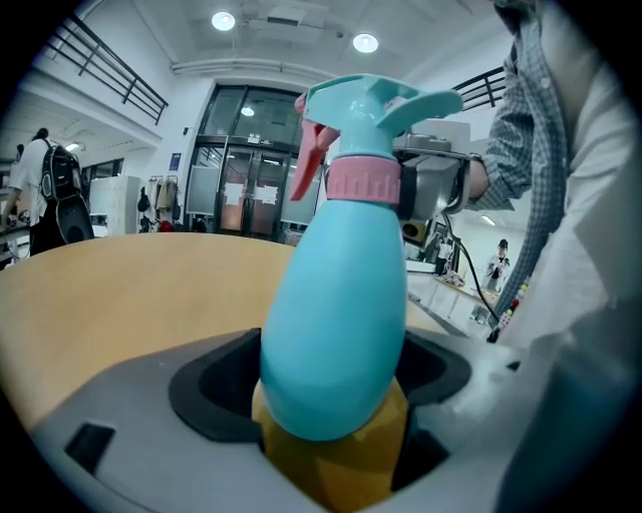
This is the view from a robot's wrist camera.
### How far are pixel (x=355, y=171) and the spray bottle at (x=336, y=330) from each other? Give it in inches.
2.7

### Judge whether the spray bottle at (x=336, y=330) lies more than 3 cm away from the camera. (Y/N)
Y

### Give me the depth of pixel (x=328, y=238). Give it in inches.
2.5

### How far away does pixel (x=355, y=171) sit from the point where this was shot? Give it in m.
0.062

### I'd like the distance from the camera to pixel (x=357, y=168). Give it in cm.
6.1

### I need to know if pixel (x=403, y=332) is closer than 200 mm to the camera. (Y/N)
Y

